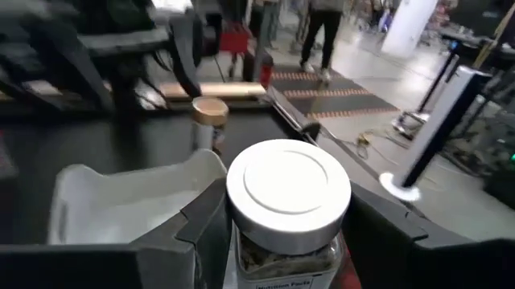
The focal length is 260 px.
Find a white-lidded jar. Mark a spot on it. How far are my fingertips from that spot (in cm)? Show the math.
Where the fingertips would meet: at (285, 190), depth: about 10.9 cm
White-lidded jar: at (288, 183), depth: about 9.1 cm
Forward = object depth - fingertip depth = 9.1 - 10.9 = -1.8 cm
Right of the fingertips: about -0.1 cm
Down from the fingertips: about -0.5 cm
Straight-line distance = sqrt(forward^2 + right^2 + down^2) = sqrt((-1.8)^2 + (-0.1)^2 + (-0.5)^2) = 1.9 cm
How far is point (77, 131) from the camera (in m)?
0.514
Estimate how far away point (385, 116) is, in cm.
304.0
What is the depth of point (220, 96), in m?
0.719
